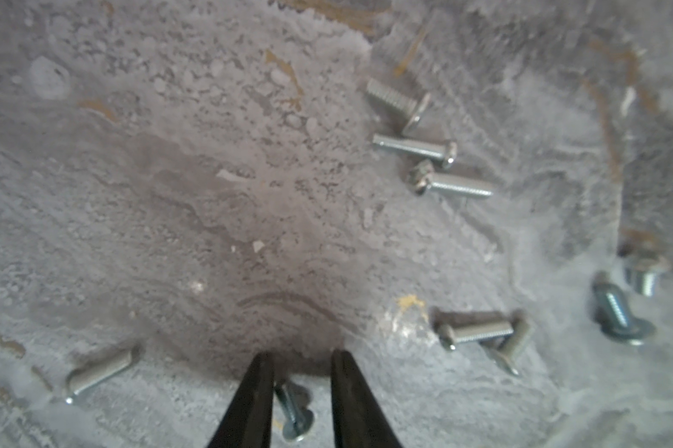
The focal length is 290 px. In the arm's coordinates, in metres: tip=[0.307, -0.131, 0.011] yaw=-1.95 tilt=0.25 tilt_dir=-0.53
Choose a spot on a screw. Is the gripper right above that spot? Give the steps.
Screw: at (404, 104)
Where the gripper would land: (302, 361)
Offset right in the picture ≈ 0.026 m
Offset up in the picture ≈ 0.076 m
Picture right, in the arm's axes = (cos(yaw), sin(yaw)) = (cos(-1.95), sin(-1.95)) = (-0.370, -0.929)
Picture up, in the arm's axes = (-sin(yaw), cos(yaw)) = (0.929, -0.370)
Move = offset right · picture right + offset up · picture up = 0.026 · (-0.370, -0.929) + 0.076 · (0.929, -0.370) = (0.061, -0.052) m
New position = tip + move = (0.307, -0.131) + (0.061, -0.052) = (0.368, -0.183) m
Length of the move = √(0.061² + (-0.052)²) = 0.080 m
Lined up (within 0.02 m)? 0.080 ≥ 0.02, so no
